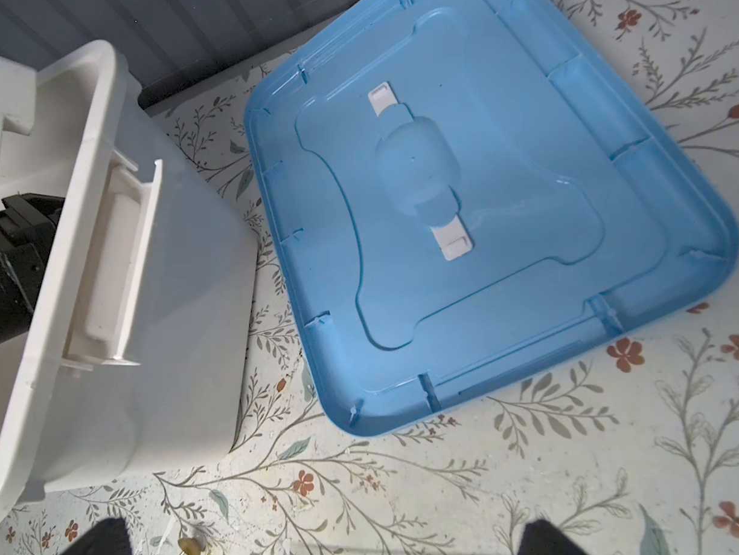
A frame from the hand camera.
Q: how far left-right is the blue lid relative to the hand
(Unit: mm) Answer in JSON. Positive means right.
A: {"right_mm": 113}
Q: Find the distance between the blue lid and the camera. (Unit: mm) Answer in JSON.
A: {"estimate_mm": 271}
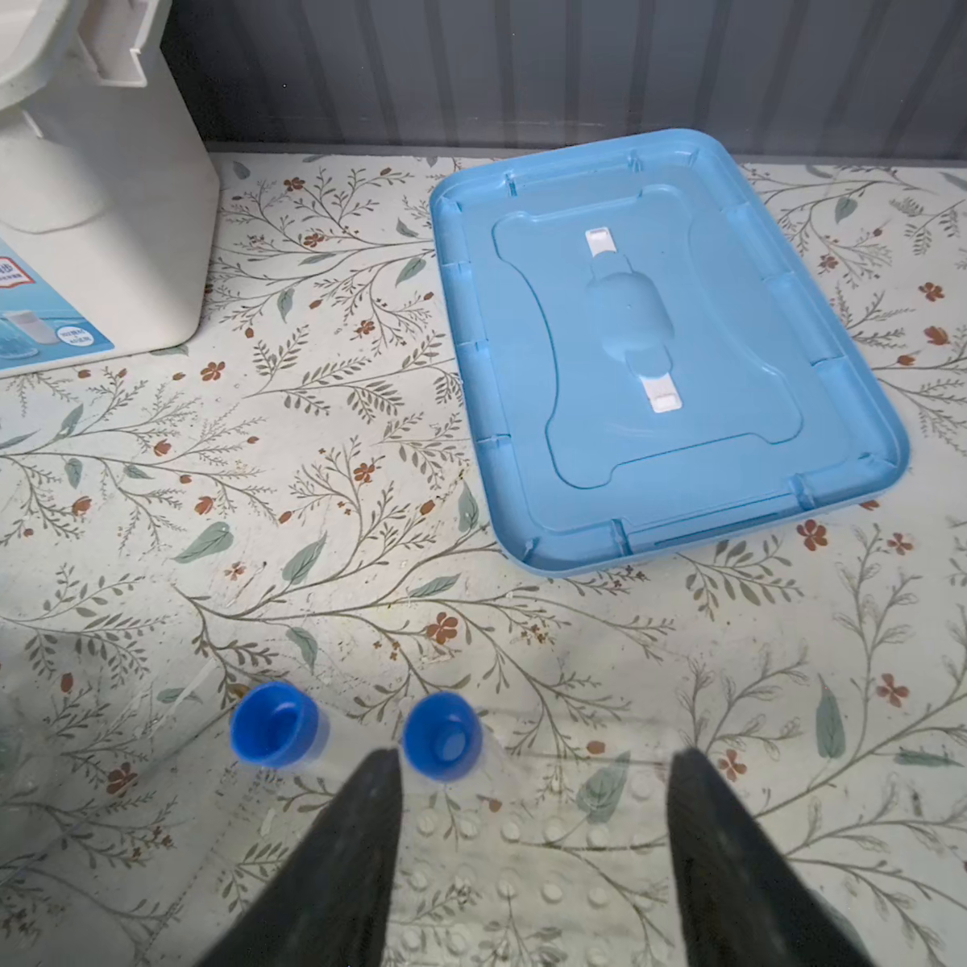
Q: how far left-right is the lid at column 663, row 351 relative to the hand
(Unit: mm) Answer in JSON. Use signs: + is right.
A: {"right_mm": 88}
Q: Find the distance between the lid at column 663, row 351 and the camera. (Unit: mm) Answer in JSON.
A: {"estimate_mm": 358}
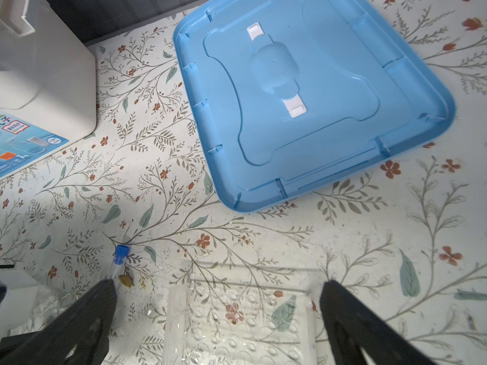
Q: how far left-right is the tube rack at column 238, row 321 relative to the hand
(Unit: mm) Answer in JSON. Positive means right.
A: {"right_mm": 22}
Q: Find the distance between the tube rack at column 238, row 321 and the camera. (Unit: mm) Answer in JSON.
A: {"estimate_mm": 213}
